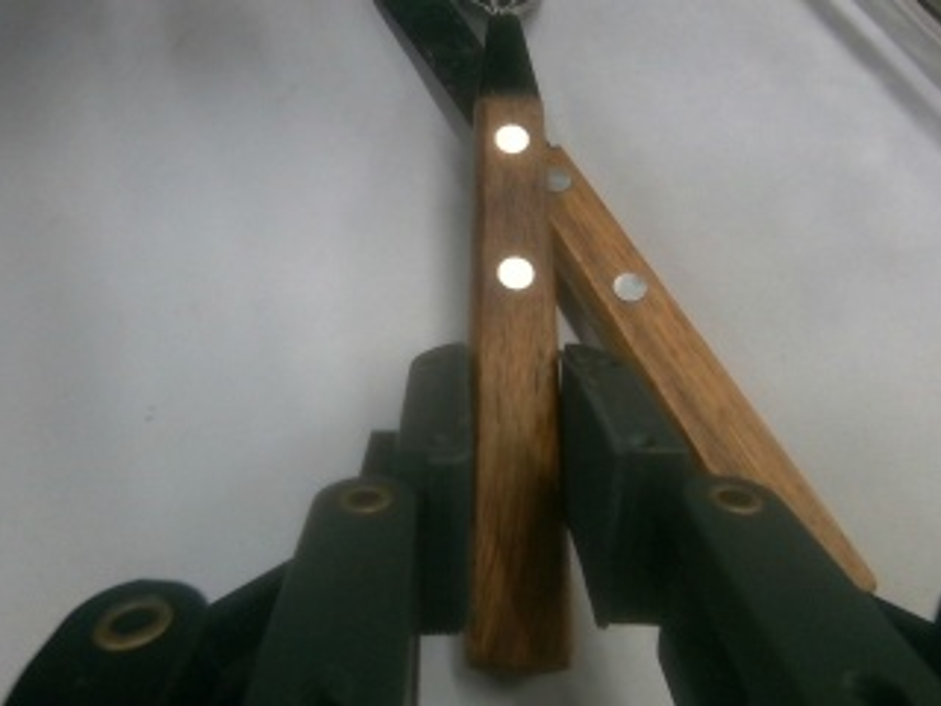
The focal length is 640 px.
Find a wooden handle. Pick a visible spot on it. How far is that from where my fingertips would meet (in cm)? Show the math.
Where the fingertips would meet: at (508, 390), depth ≈ 11.2 cm
Wooden handle: at (516, 625), depth ≈ 7.5 cm
Forward = object depth - fingertip depth = 7.5 - 11.2 = -3.7 cm
Right of the fingertips ≈ -0.2 cm
Down from the fingertips ≈ 2.5 cm
Straight-line distance = √(forward² + right² + down²) = √((-3.7)² + (-0.2)² + 2.5²) = 4.5 cm
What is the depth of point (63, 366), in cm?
11.5
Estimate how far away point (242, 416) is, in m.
0.112
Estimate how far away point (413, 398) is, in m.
0.081
